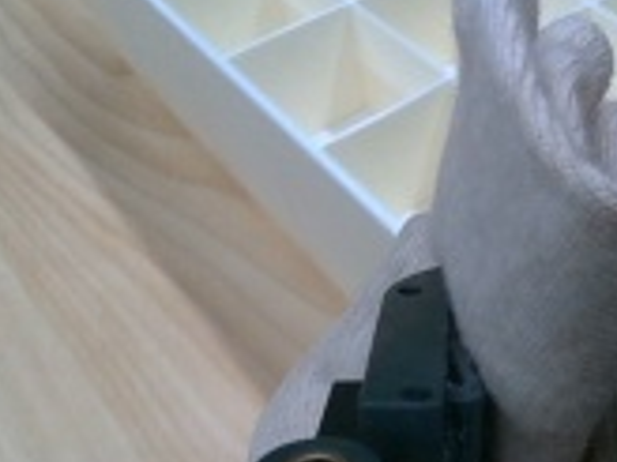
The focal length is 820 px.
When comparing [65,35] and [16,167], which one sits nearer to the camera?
[16,167]

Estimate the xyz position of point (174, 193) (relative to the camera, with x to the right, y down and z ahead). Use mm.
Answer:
(-47, -13, 320)

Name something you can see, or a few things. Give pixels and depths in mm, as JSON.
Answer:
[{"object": "rolled beige sock", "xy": [566, 261], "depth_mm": 70}]

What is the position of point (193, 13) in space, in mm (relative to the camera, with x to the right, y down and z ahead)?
(-42, -84, 337)

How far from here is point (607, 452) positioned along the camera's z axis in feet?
0.273

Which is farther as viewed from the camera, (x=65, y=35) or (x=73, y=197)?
(x=65, y=35)

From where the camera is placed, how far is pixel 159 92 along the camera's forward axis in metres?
0.343

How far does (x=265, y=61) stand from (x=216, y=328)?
0.094 metres

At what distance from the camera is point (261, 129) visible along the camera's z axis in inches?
9.36

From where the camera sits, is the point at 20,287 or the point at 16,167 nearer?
the point at 20,287

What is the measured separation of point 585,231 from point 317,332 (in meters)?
0.201

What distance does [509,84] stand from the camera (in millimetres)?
74

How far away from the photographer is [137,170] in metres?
0.331

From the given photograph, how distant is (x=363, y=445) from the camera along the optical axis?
2.86 inches

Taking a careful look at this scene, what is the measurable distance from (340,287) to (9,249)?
0.122 metres

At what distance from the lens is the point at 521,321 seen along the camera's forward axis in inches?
2.99

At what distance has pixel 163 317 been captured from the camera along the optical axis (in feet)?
0.919

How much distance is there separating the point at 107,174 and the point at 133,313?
71 millimetres
